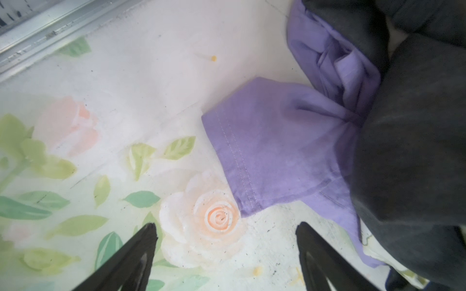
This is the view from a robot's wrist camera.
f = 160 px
(1) Using the cloth at [282, 131] as the anchor, say whether the dark grey garment at [408, 179] is right or left of it in the image.
Solution: Right
(2) Based on this camera view, which vertical direction (down or up) increases the gripper's clearance from the cloth at [282, 131]?
Solution: Down
(3) in the photo, does the cloth at [282, 131] have to go down or up to get to the dark grey garment at [408, 179]?
Solution: Down
